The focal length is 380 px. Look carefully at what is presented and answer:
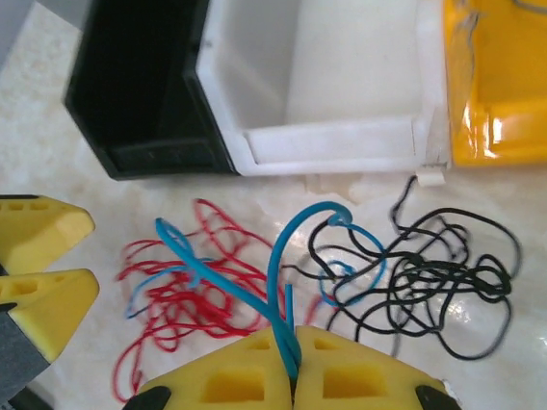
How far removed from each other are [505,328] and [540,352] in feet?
0.053

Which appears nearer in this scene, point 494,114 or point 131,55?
point 494,114

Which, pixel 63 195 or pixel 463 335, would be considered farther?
pixel 63 195

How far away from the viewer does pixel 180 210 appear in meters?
0.291

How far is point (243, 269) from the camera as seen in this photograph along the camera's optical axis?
0.250m

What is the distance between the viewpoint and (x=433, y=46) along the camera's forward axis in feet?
0.477

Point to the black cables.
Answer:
(430, 276)

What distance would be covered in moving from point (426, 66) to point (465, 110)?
2.5 cm

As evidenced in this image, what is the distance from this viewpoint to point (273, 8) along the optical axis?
25.1cm

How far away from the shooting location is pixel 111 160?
0.913 feet

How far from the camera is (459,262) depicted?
0.187 meters

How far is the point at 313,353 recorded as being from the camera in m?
0.075

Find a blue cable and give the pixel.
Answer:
(273,267)

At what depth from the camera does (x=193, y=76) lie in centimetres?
20.2

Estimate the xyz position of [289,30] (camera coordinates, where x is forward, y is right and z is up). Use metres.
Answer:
(0.267, 0.011, 0.124)

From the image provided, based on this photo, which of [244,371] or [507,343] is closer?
[244,371]

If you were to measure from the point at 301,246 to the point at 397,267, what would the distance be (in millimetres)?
59

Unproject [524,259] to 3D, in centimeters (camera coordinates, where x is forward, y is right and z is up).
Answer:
(17.4, 11.9, -2.6)

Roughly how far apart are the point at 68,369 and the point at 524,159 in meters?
0.346
